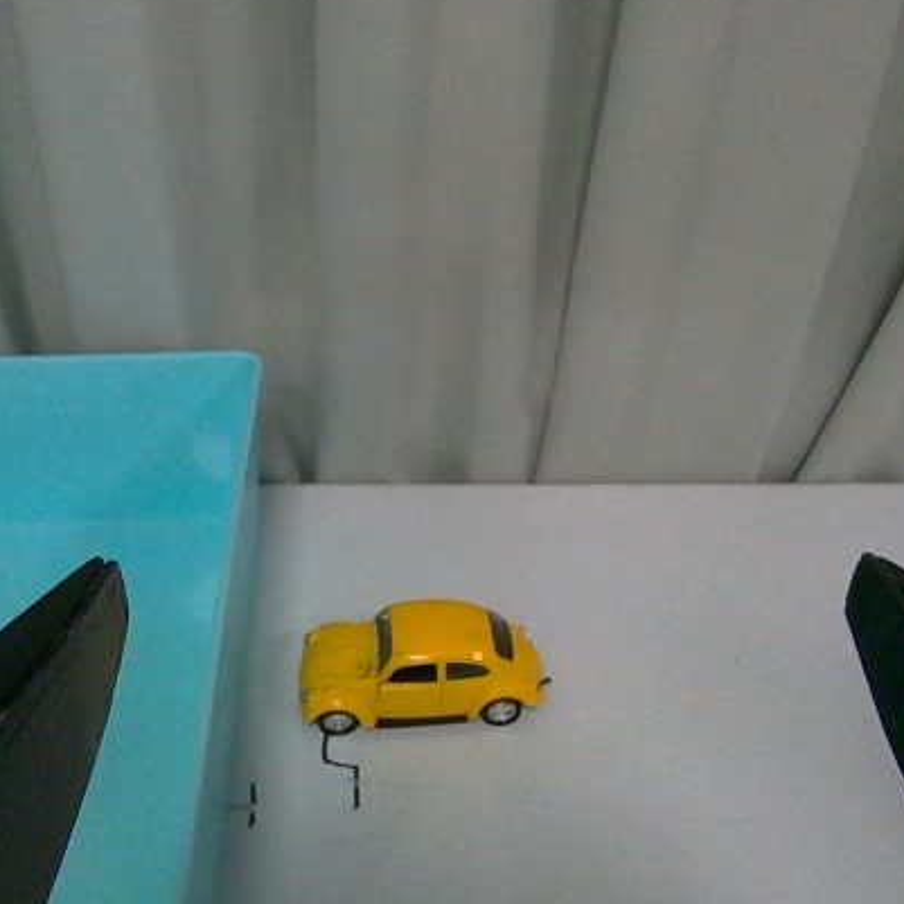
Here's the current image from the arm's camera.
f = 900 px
(1) Tell me the sideways offset of the short dash at [253, 803] relative to the end effector. Use mm.
Solution: left: 64 mm
(2) Tell me which way, left or right, the TCP should go for the squiggle at [339, 776].
Solution: left
(3) What is the depth gap between the gripper fingertips and the short dash at [253, 803], along the approach direction only? Use mm.
Solution: 146 mm
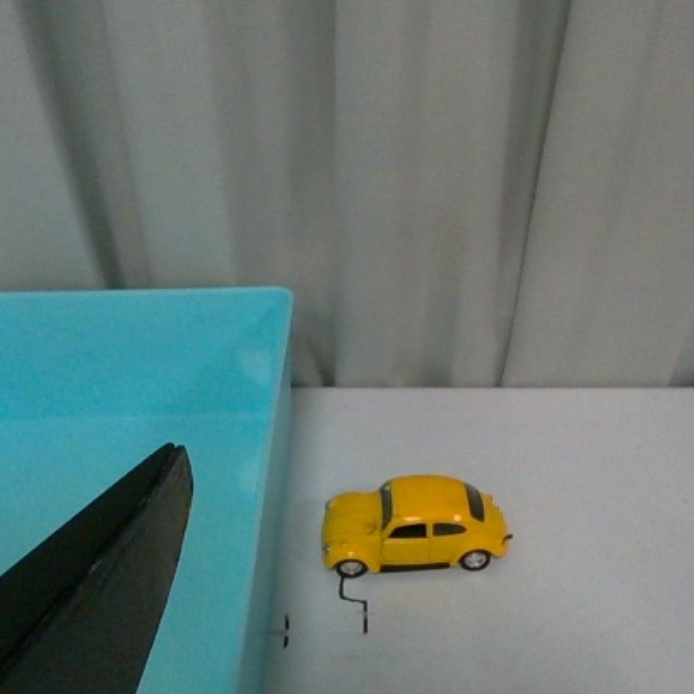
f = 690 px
(4) What is the depth gap between the gripper fingertips and the yellow beetle toy at [417, 525], along the approach direction only? Use mm.
Solution: 185 mm
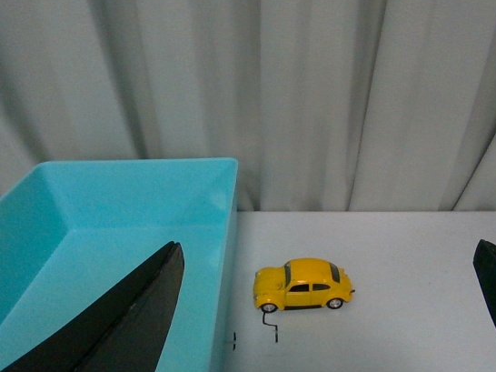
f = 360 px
(5) What is the depth gap between the gripper fingertips and the yellow beetle toy at [303, 285], along the approach direction only? Use mm.
Solution: 185 mm
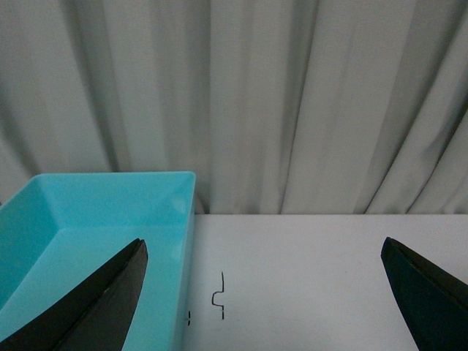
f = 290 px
(6) What is the depth gap between the gripper fingertips and the thin black squiggle at [220, 296], along the approach direction only? Use mm.
Solution: 178 mm
